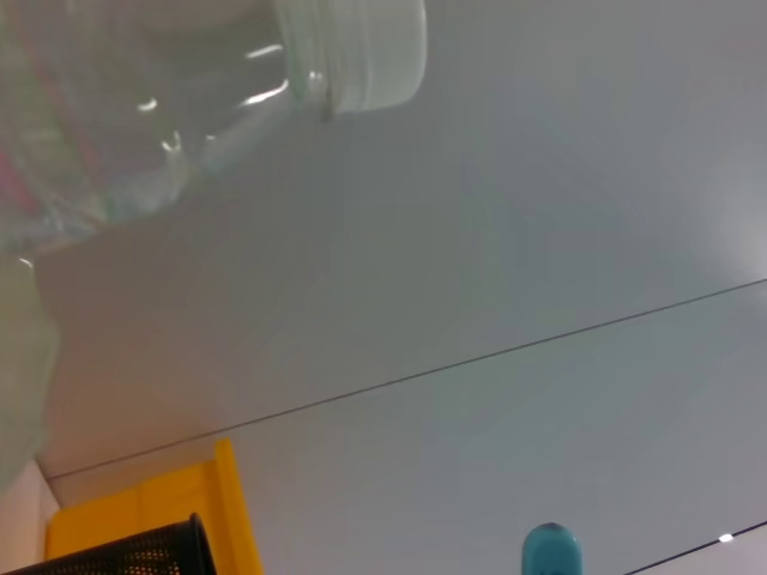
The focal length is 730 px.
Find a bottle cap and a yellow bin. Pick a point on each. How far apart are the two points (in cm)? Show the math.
Bottle cap: pixel (361, 54), depth ≈ 12.9 cm
Yellow bin: pixel (145, 509), depth ≈ 46.1 cm
Gap across the image ≈ 22.9 cm
Depth gap = 46.1 − 12.9 = 33.2 cm
Distance = √(gap across the image² + depth gap²) = √(22.9² + 33.2²) = 40.3 cm
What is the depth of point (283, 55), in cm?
12.8
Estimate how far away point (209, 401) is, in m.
0.51
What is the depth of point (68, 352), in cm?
44.8
